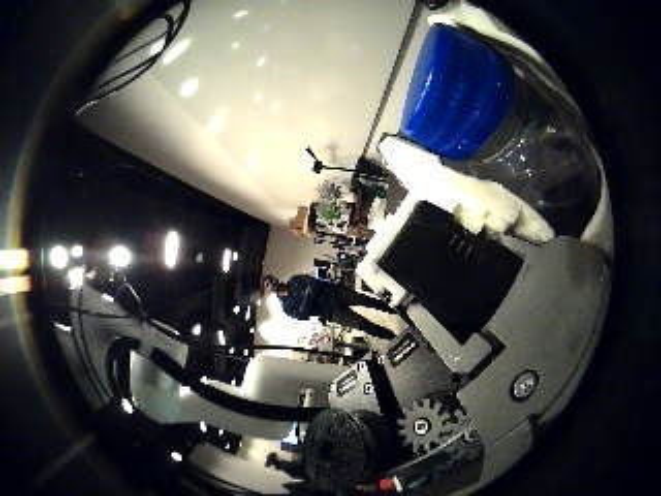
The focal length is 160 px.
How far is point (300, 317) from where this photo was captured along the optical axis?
1602 millimetres

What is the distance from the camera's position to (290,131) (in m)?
1.000

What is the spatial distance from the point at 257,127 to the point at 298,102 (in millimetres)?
446

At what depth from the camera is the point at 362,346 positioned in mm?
2752

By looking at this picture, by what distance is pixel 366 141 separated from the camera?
0.982m

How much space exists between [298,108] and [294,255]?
18.543ft

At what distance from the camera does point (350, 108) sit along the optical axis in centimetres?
72.2

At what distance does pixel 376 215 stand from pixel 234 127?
1392mm

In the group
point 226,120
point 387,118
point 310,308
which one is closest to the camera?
point 387,118

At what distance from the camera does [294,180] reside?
188.7 centimetres

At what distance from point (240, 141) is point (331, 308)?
187.6 cm

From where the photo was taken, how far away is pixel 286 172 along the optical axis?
1.698m

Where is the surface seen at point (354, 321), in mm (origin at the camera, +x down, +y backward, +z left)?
(834, -1628, -281)

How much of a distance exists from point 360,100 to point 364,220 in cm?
111.2

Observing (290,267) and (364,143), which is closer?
(364,143)

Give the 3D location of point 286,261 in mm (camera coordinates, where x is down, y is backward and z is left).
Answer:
(650, -6166, 1675)

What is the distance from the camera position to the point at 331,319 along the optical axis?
1.640 meters

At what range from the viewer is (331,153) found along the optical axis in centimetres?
122.2

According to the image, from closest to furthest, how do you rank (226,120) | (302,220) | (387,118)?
(387,118), (226,120), (302,220)

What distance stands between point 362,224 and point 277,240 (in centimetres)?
526.0

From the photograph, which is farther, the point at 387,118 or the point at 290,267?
the point at 290,267

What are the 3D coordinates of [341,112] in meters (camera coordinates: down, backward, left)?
(-0.783, -0.767, -0.079)

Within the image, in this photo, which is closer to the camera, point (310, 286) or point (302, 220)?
point (310, 286)
